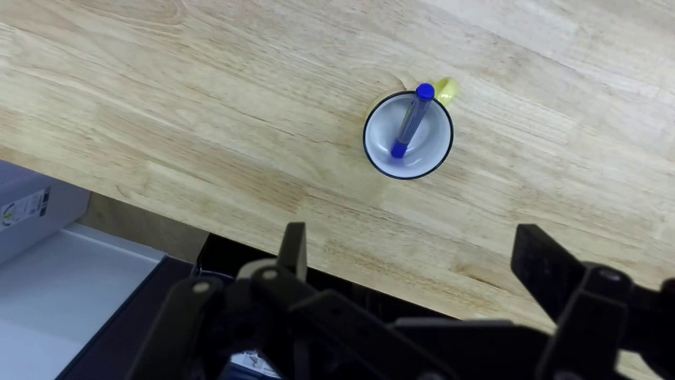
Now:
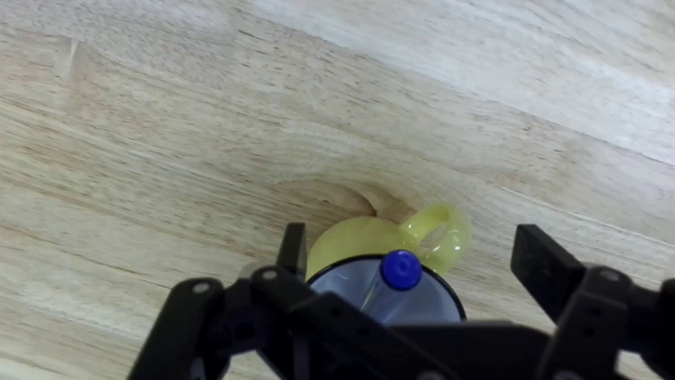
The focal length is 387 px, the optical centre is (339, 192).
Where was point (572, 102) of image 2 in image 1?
[521, 28]
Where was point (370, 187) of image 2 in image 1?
[404, 74]
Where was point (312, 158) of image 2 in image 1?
[372, 54]
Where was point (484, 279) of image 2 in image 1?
[465, 134]
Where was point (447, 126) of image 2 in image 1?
[450, 39]
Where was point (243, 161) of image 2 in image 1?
[333, 54]
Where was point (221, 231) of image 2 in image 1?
[316, 97]
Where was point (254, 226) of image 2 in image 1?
[336, 94]
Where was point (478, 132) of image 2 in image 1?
[467, 43]
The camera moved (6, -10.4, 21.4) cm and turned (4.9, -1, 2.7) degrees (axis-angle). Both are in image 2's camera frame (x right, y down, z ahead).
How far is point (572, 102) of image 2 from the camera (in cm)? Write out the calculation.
In image 1: (521, 28)
Lens distortion: small
Without the rotation = (521, 28) rotated by (-4.9, 1, -2.7) degrees = (516, 56)
Parallax in x = 516 - 572 = -56 px
Pixels from centre = 516 - 339 = 177 px
Depth = (focal length * move right - pixels from centre * move ahead) / parallax = (387 * 6 - 177 * 21.4) / (-56) = (2322 - 3787.8) / (-56) = -1465.8 / (-56) = 26.2 cm
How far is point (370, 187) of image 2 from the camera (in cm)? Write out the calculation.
In image 1: (404, 74)
Lens distortion: small
Without the rotation = (404, 74) rotated by (-4.9, 1, -2.7) degrees = (405, 106)
Parallax in y = 106 - 187 = -81 px
Pixels from centre = 106 - 192 = -86 px
Depth = (focal length * move down - pixels from centre * move ahead) / parallax = (387 * (-10.4) - (-86) * 21.4) / (-81) = (-4024.8 - (-1840.4)) / (-81) = -2184.4 / (-81) = 27.0 cm
